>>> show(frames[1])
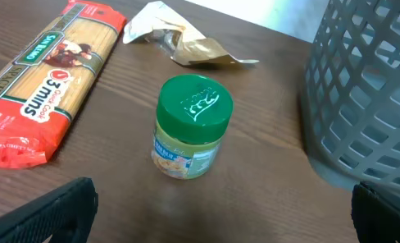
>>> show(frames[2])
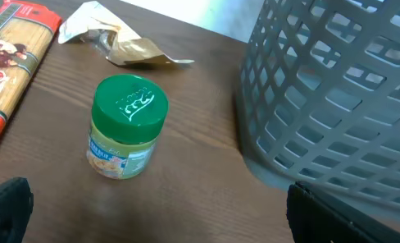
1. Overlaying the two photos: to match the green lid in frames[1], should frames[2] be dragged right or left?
right
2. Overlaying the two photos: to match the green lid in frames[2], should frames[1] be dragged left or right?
left
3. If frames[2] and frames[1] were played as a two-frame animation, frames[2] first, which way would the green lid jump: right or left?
right
